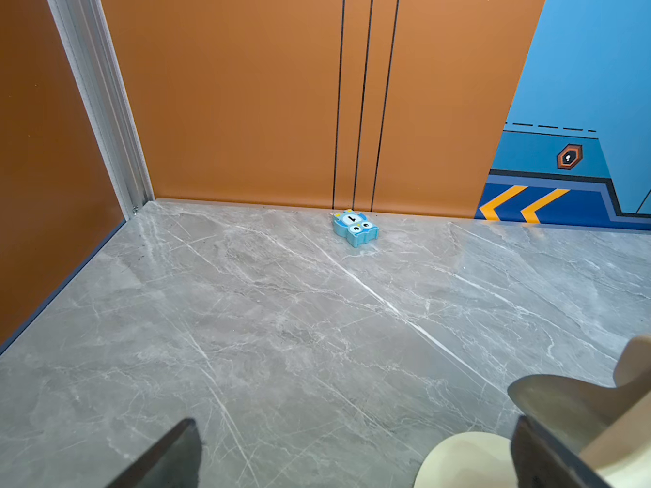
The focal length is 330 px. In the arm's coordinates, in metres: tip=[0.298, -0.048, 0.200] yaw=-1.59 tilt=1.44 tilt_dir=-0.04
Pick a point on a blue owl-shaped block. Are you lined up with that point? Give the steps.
Blue owl-shaped block: pixel (350, 224)
Where the gripper would land if lowered straight down: below the picture
Gap right in the picture ≈ 0.007 m
Gap up in the picture ≈ 0.384 m
Picture right, in the arm's axes = (cos(yaw), sin(yaw)) = (cos(-1.59), sin(-1.59)) = (-0.019, -1.000)
Picture up, in the arm's axes = (-sin(yaw), cos(yaw)) = (1.000, -0.019)
Move = gap right * picture right + gap up * picture up = 0.007 * (-0.019, -1.000) + 0.384 * (1.000, -0.019) = (0.384, -0.014) m
Goal = tip + move = (0.298, -0.048) + (0.384, -0.014) = (0.682, -0.062) m
Length of the move = sqrt(0.384^2 + (-0.014)^2) = 0.384 m
Lined up (within 0.02 m)? 0.384 >= 0.02, so no
